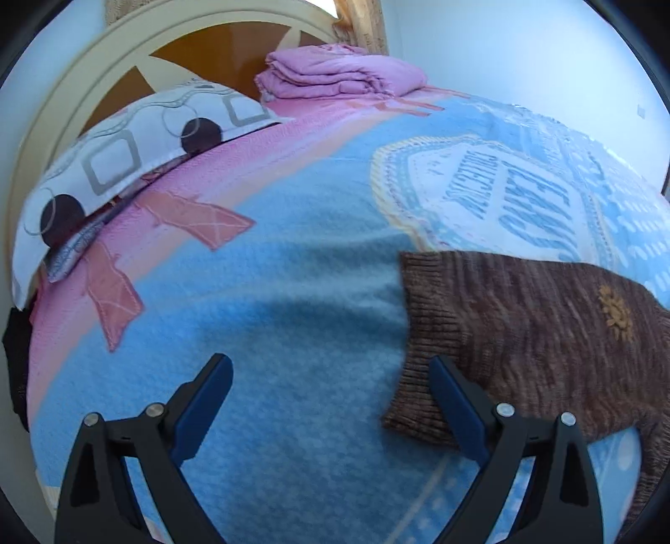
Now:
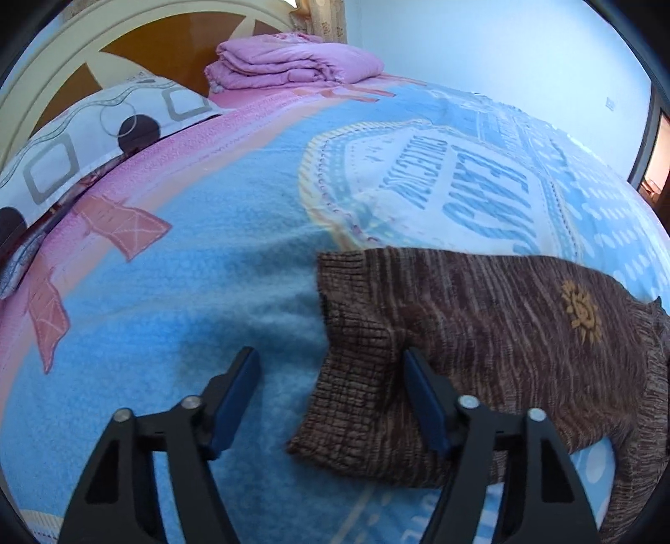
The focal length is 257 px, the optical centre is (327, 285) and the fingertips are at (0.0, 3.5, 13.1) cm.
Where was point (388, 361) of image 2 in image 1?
[460, 343]
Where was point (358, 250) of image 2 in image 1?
[434, 252]
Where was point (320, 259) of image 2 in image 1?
[403, 257]
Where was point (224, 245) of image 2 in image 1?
[314, 240]
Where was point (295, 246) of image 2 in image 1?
[381, 245]
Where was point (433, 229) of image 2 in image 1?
[492, 237]
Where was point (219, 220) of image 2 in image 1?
[303, 219]
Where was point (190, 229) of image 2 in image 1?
[276, 225]
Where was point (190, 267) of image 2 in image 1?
[282, 258]
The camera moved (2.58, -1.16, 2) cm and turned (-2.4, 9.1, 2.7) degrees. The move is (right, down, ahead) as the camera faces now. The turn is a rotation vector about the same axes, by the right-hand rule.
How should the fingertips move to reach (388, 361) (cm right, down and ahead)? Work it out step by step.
Match in image 1: (460, 343)
Lens distortion: large, but it mostly cancels out here
Corrected for the turn = (460, 343) rotated by (2.4, -9.1, -2.7) degrees = (413, 323)
Shift in y = 323 - 361 = -38 px
Pixels from centre = 323 - 285 = 38 px
Depth = (focal length * move down - pixels from centre * move ahead) / shift = (257 * (-1.16) - 38 * 2) / (-38) = (-298.12 - 76) / (-38) = -374.12 / (-38) = 9.8 cm
Right of the camera ≈ 2.5 cm
Down from the camera ≈ 3.0 cm
Offset = (right, down, depth) - fingertips = (2.5, 3.0, 9.8) - (0.0, 3.5, 13.1) = (2.5, -0.5, -3.3) cm
Would closing now pinch that exact spot? maybe
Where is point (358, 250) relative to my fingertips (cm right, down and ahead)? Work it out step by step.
Match in image 1: (434, 252)
Lens distortion: too large to triangulate
Estimated depth ≈ 14.7 cm
Right of the camera = (x - centre x) * depth / focal length = (358 - 327) * 14.7 / 257 = 1.8 cm
Down from the camera = (y - centre y) * depth / focal length = (250 - 285) * 14.7 / 257 = -2.0 cm
Offset = (right, down, depth) - fingertips = (1.8, -2.0, 14.7) - (0.0, 3.5, 13.1) = (1.8, -5.5, 1.6) cm
Would closing now pinch that exact spot? no
